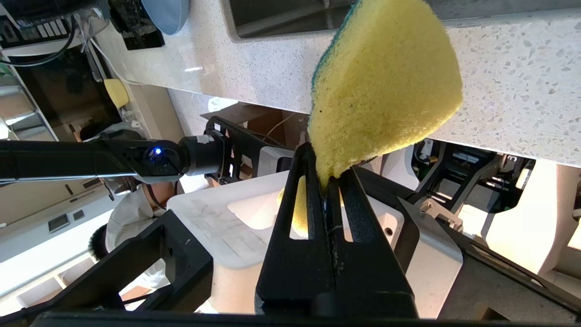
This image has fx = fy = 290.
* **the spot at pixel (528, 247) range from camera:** 34.5 in
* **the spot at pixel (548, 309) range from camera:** 10.5 in
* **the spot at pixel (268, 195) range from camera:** 14.5 in
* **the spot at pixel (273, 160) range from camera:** 21.0 in
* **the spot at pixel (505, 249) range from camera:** 36.7 in
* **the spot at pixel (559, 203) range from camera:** 30.7 in
